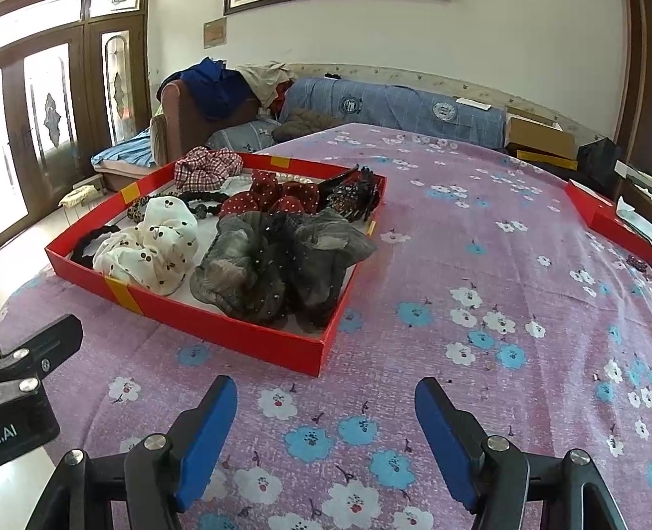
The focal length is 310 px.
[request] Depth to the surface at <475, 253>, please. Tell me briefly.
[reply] The distance between the lens and the surface at <475, 253> is 0.277 meters.
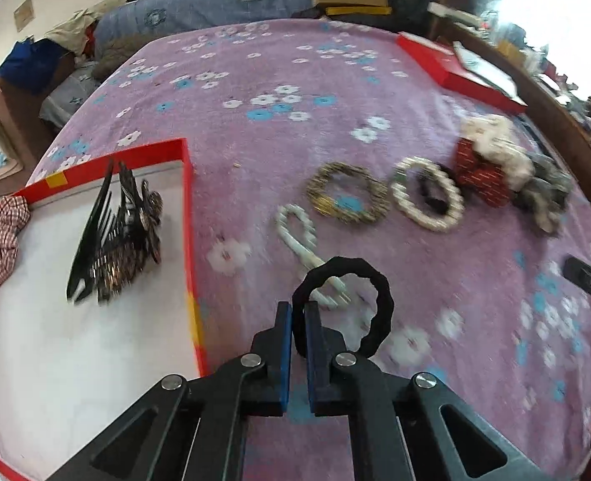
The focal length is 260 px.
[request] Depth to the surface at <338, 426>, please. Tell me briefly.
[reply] The distance between the lens and the surface at <338, 426> is 0.111 meters.
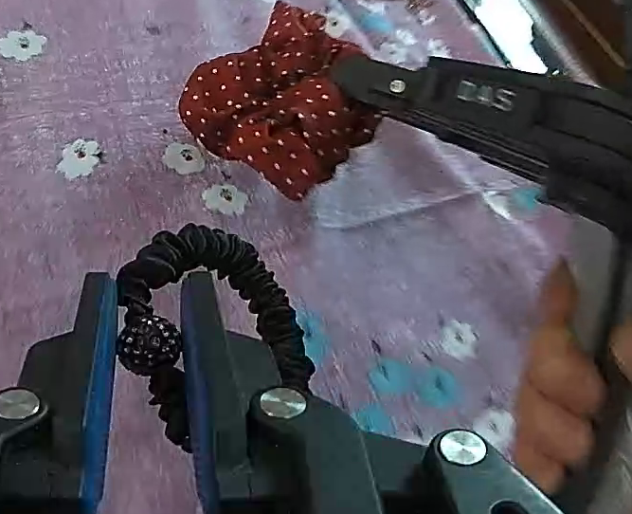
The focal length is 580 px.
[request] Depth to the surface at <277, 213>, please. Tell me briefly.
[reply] The distance between the lens and the surface at <277, 213> is 0.261 meters.
